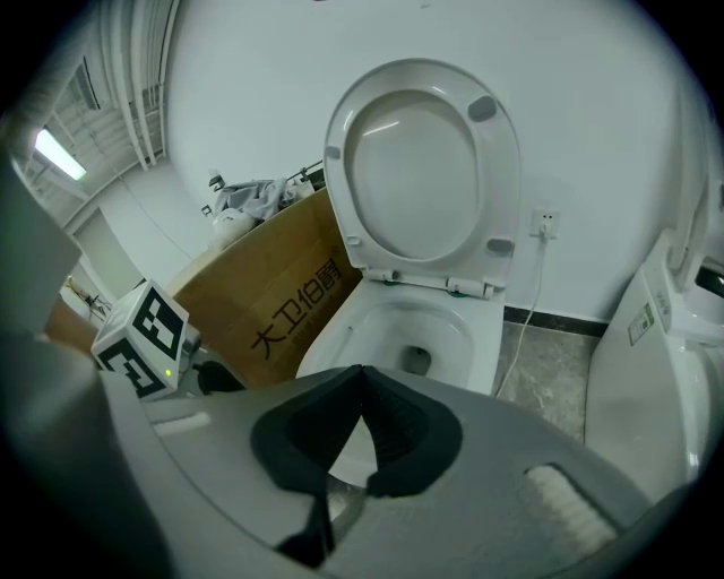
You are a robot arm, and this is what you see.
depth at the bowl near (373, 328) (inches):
17.8
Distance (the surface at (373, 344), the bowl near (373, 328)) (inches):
1.7
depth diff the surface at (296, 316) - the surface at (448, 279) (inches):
4.8
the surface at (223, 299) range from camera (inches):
11.6
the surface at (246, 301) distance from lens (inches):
13.2
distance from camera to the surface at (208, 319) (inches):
10.7
